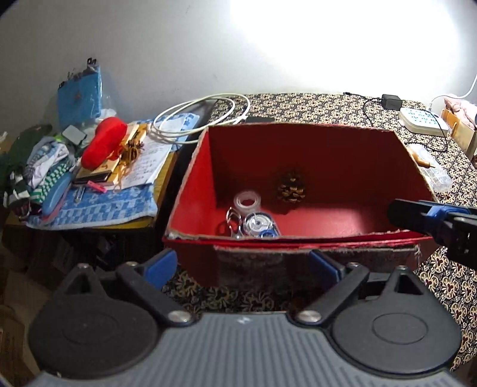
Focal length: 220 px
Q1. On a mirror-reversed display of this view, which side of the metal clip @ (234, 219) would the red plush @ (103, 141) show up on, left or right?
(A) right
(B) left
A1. (A)

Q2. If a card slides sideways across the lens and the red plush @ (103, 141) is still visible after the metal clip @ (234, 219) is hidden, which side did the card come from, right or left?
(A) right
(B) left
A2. (A)

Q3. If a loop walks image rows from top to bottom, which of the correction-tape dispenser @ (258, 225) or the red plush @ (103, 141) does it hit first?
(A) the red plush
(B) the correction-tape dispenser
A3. (A)

